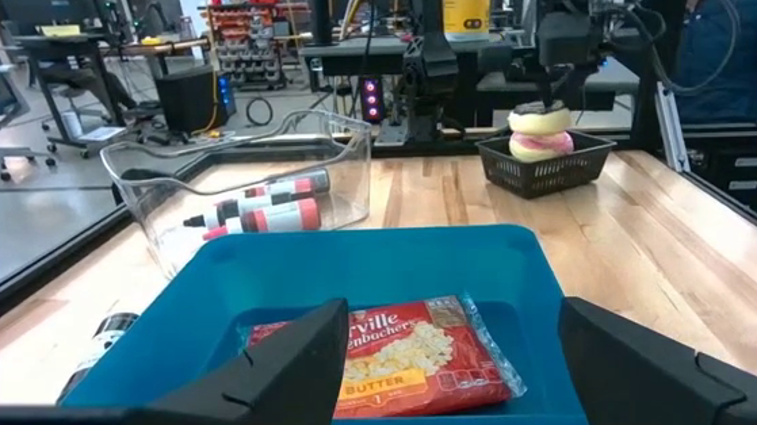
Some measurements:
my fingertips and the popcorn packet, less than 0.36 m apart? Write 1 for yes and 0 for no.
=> 1
